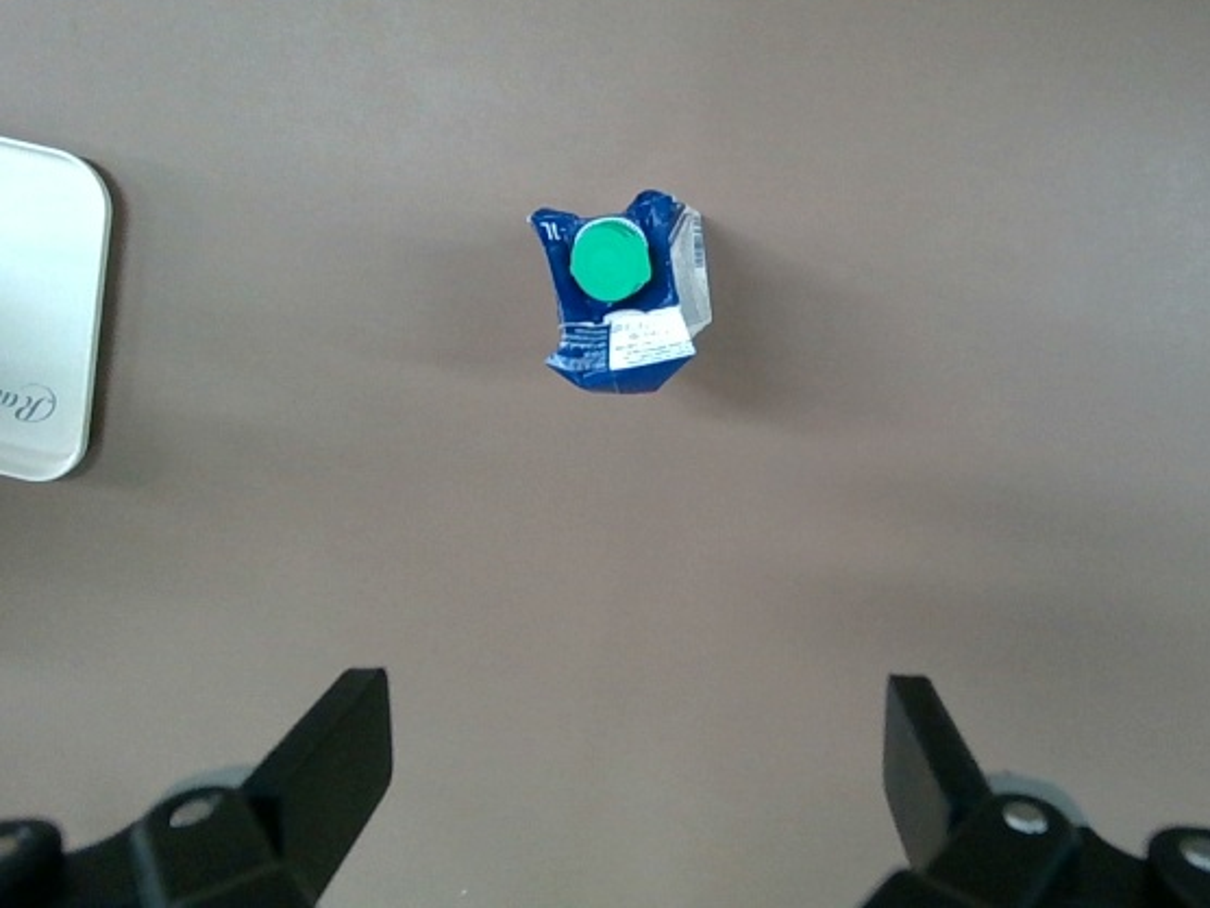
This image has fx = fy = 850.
Q1. Judging by the image, how wide do you think the green cap is in cm?
A1. 3 cm

